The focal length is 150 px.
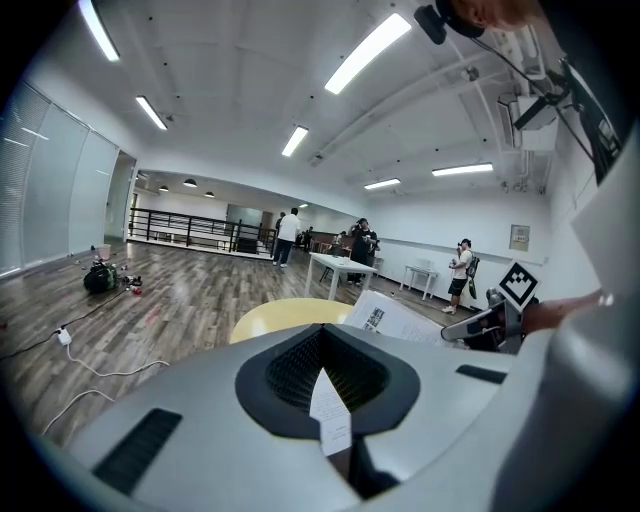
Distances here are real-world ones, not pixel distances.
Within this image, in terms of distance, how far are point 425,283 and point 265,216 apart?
19.304 feet

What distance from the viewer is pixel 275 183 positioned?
14.133ft

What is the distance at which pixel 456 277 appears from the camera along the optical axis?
2730 mm

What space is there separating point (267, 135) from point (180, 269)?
12.887ft

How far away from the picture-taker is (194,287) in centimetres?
177.1

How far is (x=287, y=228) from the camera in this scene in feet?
13.079

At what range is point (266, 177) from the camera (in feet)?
13.587

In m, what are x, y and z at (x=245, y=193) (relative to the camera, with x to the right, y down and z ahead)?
(-2.702, -2.146, 4.894)

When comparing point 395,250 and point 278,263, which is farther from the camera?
point 395,250

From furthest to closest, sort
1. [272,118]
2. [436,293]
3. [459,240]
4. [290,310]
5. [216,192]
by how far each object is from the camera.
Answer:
1. [216,192]
2. [436,293]
3. [459,240]
4. [272,118]
5. [290,310]

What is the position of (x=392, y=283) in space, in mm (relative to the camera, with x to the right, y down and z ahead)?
(2376, 1006, 4729)

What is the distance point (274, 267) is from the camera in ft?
12.767

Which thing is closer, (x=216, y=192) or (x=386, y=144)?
(x=386, y=144)

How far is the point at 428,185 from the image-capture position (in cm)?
379.1

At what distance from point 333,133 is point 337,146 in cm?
40.7

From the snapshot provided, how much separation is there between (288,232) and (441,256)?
4363mm

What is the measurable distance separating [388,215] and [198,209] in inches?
268.66

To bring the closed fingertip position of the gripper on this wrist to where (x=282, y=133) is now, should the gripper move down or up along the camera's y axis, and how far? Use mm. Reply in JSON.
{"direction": "up", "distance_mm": 3196}

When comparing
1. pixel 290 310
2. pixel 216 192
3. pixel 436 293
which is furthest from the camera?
pixel 216 192

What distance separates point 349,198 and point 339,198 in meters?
0.452

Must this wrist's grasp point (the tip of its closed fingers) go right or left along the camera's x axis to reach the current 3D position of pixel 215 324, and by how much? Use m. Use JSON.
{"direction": "left", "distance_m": 1.042}

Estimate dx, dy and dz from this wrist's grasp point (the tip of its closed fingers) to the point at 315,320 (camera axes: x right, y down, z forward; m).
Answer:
(-0.028, 0.192, 0.415)

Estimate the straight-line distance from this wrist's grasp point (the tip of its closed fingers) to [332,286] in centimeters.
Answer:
162.0

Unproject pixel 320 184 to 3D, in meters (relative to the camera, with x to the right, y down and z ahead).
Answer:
(-0.021, -2.363, 4.925)

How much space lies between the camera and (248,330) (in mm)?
381

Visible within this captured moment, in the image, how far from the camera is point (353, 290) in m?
3.304

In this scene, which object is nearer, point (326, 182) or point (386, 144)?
point (386, 144)
